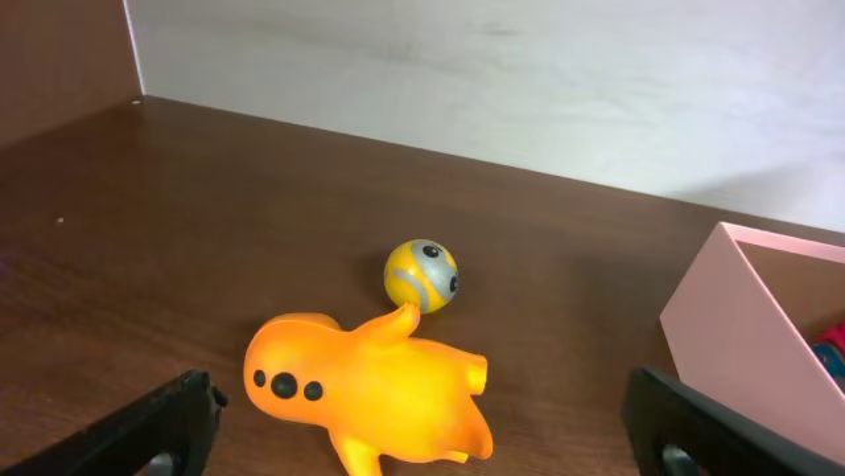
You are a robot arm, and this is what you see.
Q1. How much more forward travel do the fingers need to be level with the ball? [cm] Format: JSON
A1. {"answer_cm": 19.3}

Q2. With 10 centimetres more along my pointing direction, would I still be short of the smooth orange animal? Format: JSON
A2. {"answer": false}

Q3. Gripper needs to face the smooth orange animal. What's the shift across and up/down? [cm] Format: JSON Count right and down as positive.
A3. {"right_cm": -2.6, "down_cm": 9.1}

